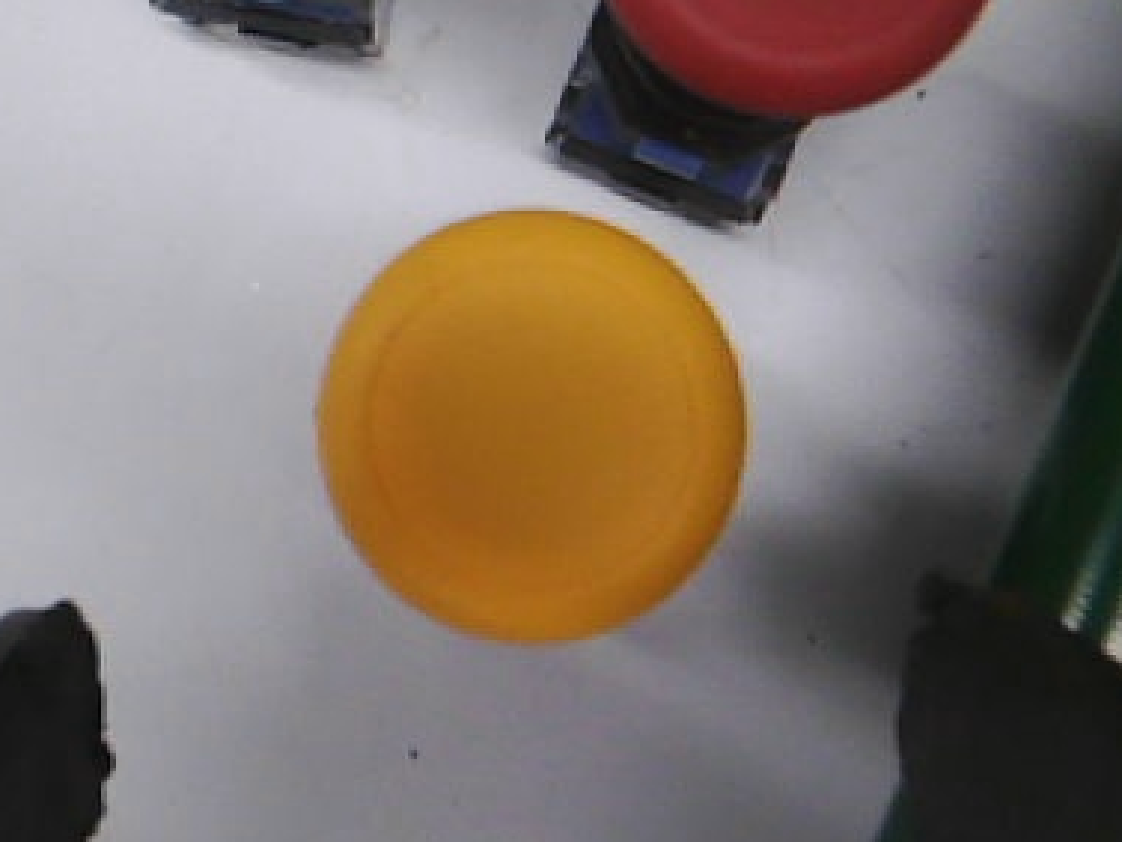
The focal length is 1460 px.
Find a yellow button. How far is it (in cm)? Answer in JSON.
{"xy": [534, 438], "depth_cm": 12.9}
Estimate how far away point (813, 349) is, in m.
0.21
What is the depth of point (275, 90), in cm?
20.7
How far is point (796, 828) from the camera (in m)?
0.20
